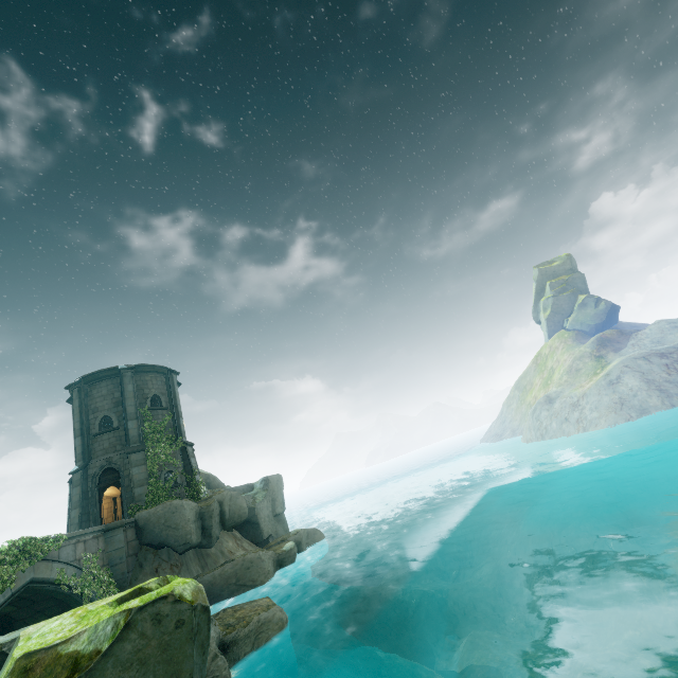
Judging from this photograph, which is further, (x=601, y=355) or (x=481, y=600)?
(x=601, y=355)

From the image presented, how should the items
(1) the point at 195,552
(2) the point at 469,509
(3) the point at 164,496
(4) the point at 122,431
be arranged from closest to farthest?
1. (1) the point at 195,552
2. (3) the point at 164,496
3. (4) the point at 122,431
4. (2) the point at 469,509

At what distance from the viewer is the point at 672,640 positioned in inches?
587

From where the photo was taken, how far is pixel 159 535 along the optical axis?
17.7m

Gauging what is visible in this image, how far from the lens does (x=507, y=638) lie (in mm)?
18484

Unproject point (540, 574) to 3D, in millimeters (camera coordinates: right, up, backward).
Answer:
(12827, -14982, -21547)

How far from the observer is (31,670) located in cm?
509

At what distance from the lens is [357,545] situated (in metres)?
51.3

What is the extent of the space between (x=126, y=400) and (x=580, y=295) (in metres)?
64.2

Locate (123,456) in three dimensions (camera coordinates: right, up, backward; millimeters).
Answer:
(-13186, -7160, -20734)

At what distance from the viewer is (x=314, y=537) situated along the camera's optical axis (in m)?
23.1

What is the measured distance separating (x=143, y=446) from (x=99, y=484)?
3085 mm

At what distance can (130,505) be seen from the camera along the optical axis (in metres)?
18.9

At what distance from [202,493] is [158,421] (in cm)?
569

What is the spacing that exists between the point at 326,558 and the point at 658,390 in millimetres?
46887

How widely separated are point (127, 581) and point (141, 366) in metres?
12.9

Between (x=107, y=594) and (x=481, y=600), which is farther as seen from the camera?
(x=481, y=600)

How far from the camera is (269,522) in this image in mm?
24625

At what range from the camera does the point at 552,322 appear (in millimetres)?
57375

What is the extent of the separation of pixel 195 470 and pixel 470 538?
25.5 meters

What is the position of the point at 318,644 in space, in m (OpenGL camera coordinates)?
(-0.96, -14.13, -15.67)

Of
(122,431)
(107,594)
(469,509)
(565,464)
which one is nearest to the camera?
(107,594)
